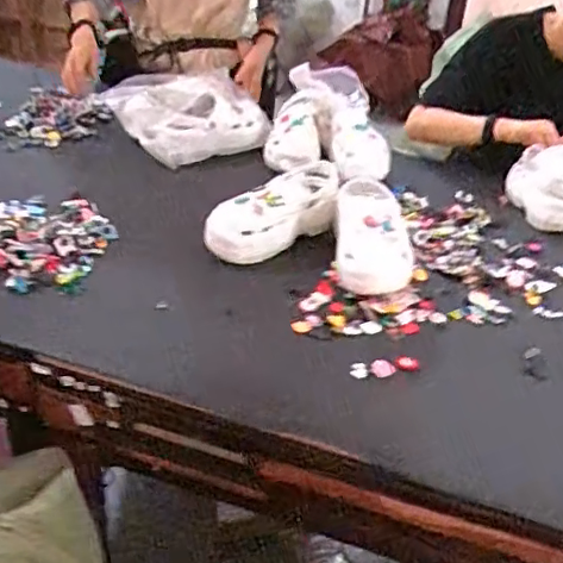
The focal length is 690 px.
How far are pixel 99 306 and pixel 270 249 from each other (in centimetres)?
28.6

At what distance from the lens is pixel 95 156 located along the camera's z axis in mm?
1562

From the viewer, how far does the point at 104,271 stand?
107.7 cm

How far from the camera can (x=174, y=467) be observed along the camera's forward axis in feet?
3.04

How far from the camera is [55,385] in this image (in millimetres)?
904

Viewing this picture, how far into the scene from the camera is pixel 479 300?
1.07 m

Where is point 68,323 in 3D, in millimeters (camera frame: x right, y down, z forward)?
(-322, 63, 1041)

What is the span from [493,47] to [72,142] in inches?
36.87

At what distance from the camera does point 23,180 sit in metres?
1.59

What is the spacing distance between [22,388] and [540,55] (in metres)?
1.20

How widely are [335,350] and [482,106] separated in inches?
35.01

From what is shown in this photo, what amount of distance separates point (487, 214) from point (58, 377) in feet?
2.70

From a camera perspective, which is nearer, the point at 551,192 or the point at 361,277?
the point at 361,277

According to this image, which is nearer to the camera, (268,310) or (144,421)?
(144,421)

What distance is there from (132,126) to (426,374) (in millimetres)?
891

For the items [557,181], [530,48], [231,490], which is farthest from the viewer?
[530,48]

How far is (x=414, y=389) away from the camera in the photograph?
3.010 feet

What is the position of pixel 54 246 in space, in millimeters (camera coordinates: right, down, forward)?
(-361, -54, 1100)

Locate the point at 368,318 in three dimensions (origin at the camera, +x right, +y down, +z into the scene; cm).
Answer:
(12.9, 5.5, 102.1)

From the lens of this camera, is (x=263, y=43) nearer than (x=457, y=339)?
No

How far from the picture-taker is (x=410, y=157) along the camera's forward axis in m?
1.61

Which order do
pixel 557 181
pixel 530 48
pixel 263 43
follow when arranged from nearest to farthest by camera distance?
pixel 557 181 < pixel 530 48 < pixel 263 43

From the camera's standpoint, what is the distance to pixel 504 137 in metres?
1.43
